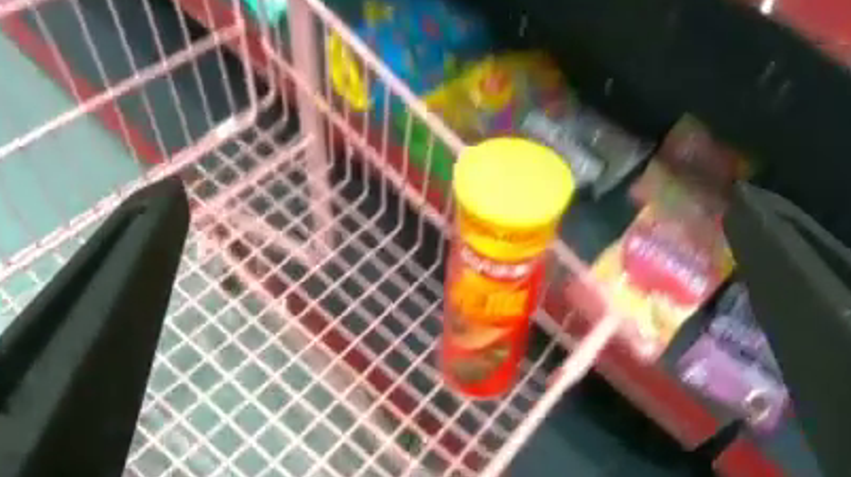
Operator: Any idea how wide the yellow lid at (510, 177) is?
[A] 525 millimetres [B] 271 millimetres [C] 140 millimetres [D] 72 millimetres
Robot: D
